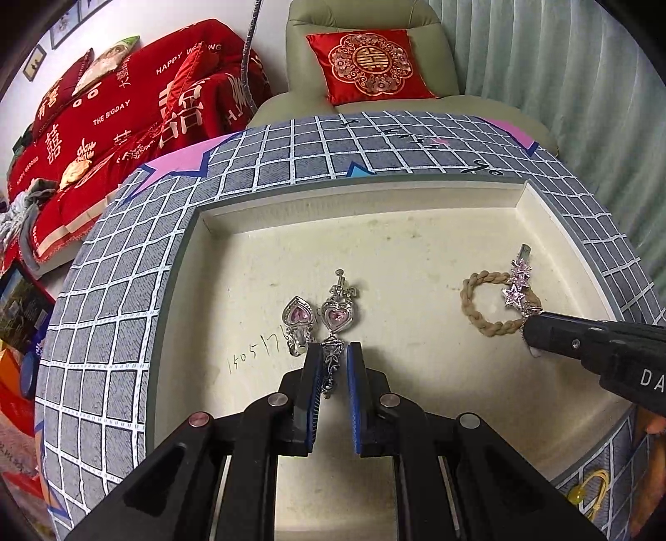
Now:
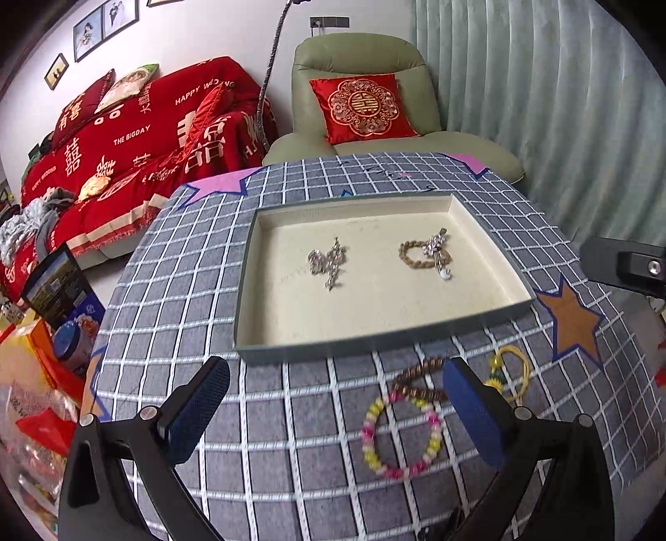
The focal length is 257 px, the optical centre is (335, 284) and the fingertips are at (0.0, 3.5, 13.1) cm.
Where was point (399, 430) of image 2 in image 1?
out of view
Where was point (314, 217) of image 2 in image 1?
[302, 213]
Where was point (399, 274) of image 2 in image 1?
[464, 350]
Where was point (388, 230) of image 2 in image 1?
[436, 242]
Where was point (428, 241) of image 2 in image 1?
[508, 274]
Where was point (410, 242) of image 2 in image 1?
[479, 276]
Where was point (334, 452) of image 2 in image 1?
out of view
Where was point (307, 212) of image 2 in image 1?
[289, 205]
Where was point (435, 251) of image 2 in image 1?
[522, 297]
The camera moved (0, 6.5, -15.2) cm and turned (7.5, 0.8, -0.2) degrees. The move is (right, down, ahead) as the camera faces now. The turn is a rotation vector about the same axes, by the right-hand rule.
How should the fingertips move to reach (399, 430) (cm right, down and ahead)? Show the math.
Match in image 1: out of view, so can't triangulate
Depth: about 17.1 cm
Right of the camera: about 4.9 cm
Down from the camera: about 11.2 cm
From the fingertips = (right, down, depth) - fingertips = (4.9, 11.2, 17.1) - (0.0, 3.5, 13.1) = (4.9, 7.7, 4.0) cm
Between the fingers? no
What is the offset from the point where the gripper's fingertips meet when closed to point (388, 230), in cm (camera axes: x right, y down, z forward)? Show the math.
Match in image 1: (436, 242)
Lens distortion: small
Without the rotation = (436, 242) rotated by (-7.5, -0.8, 0.2) degrees = (431, 276)
Shift in y = 276 - 230 = 46 px
Pixels from centre = 276 - 284 = -8 px
Depth = (focal length * move down - pixels from centre * move ahead) / shift = (257 * 6.5 - (-8) * (-15.2)) / 46 = (1670.5 - 121.6) / 46 = 1548.9 / 46 = 33.7 cm
Right of the camera: about 7.2 cm
Down from the camera: about -7.3 cm
From the fingertips = (right, down, depth) - fingertips = (7.2, -7.3, 33.7) - (0.0, 3.5, 13.1) = (7.2, -10.8, 20.6) cm
Between the fingers? no
